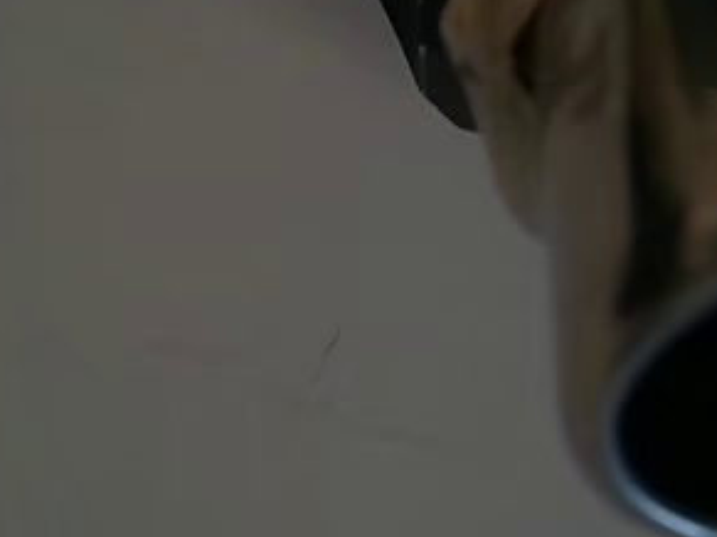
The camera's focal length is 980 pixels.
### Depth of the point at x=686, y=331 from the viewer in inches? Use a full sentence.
The camera is separated from the point at x=686, y=331 by 2 inches.

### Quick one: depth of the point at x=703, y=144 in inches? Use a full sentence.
The estimated depth of the point at x=703, y=144 from the camera is 2 inches.

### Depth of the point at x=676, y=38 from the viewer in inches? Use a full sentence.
In this image, the depth of the point at x=676, y=38 is roughly 2 inches.

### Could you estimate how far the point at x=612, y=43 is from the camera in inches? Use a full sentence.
From the viewpoint of this photo, the point at x=612, y=43 is 2 inches away.

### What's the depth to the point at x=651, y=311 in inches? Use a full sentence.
The depth at the point at x=651, y=311 is 2 inches.

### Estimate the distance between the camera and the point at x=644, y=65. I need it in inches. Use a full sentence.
The depth of the point at x=644, y=65 is 2 inches.

